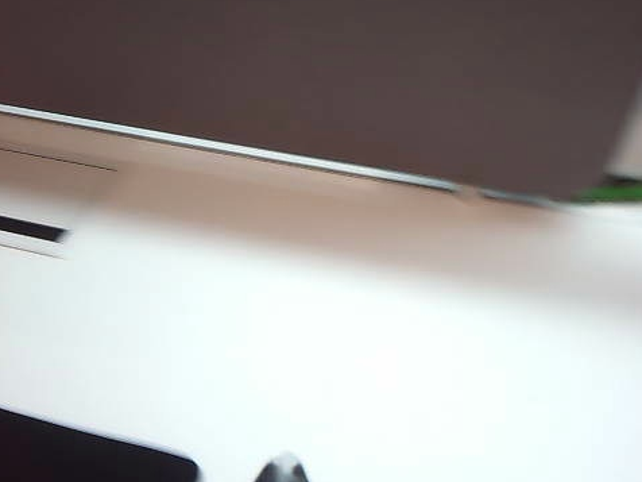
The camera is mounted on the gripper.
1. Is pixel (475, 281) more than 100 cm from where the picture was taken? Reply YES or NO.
NO
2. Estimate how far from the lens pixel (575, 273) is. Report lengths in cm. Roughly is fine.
47 cm
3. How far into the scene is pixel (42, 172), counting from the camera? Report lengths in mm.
582 mm
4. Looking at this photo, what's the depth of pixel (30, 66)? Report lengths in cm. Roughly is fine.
57 cm
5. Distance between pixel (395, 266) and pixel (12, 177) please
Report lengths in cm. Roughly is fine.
37 cm
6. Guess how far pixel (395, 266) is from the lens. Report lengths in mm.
483 mm
